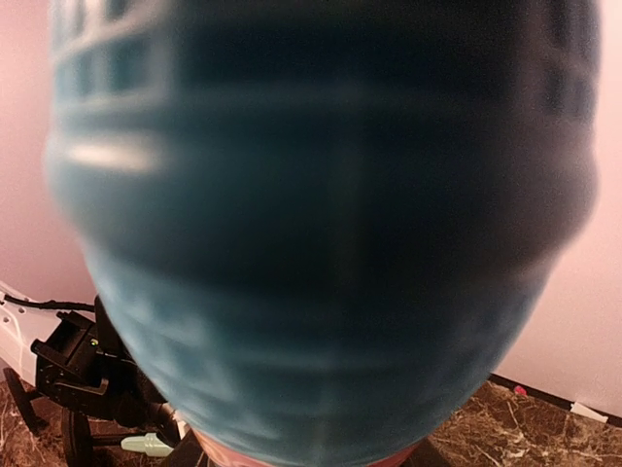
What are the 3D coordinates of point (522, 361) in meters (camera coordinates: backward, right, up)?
(-0.394, 0.326, -0.188)

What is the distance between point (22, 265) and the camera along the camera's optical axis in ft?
1.715

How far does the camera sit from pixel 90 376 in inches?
8.16

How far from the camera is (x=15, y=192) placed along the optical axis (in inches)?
19.35

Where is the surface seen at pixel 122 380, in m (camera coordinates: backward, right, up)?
(-0.220, -0.142, -0.116)

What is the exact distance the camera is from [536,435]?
29.8 cm

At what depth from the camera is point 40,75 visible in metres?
0.475

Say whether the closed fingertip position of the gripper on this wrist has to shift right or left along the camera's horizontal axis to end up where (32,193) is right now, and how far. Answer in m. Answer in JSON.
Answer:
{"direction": "left", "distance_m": 0.547}

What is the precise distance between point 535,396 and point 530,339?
3.55 inches

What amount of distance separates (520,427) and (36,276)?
0.891 meters

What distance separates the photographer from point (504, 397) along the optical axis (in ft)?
1.213

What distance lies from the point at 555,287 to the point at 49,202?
2.893 feet

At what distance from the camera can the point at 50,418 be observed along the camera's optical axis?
0.390 m

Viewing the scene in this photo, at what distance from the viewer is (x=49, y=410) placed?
407mm

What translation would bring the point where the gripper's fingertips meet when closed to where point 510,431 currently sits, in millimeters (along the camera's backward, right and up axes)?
(-225, 268, -201)

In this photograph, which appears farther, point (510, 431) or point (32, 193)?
point (32, 193)

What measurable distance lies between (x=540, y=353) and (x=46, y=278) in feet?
2.989

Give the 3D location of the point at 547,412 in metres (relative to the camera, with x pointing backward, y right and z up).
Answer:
(-0.324, 0.336, -0.242)

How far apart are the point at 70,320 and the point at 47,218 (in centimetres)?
46.7

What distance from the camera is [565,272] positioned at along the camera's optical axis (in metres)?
0.322

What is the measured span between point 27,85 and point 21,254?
0.346 m
